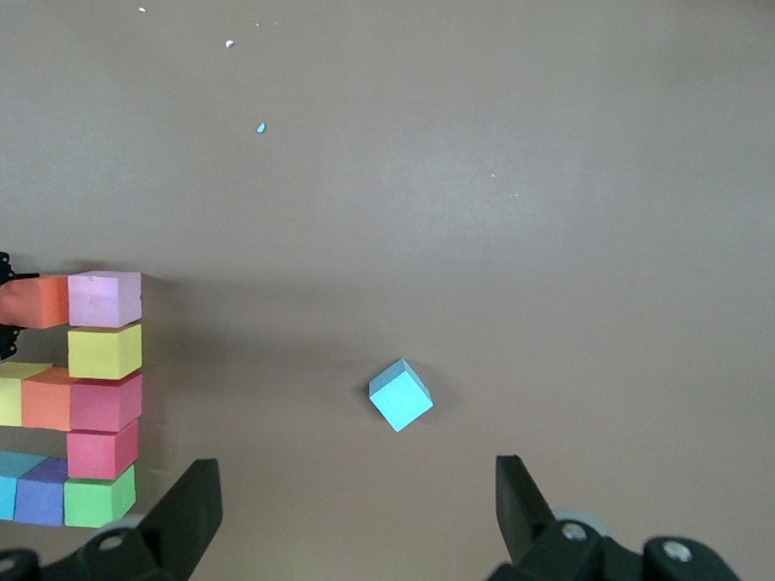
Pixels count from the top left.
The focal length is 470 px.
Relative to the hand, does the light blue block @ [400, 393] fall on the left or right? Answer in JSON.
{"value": "right"}
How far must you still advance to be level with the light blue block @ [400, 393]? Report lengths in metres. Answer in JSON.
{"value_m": 0.413}
